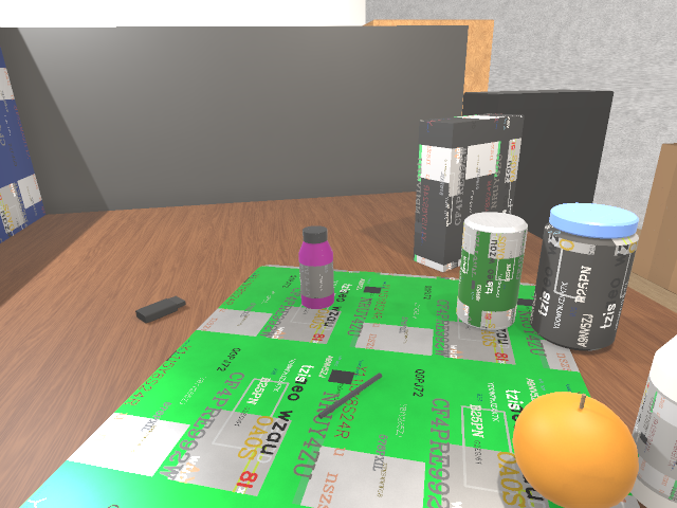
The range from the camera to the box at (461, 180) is 62.3cm.
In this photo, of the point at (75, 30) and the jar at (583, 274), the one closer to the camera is the jar at (583, 274).
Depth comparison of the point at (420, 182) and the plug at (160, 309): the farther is the point at (420, 182).
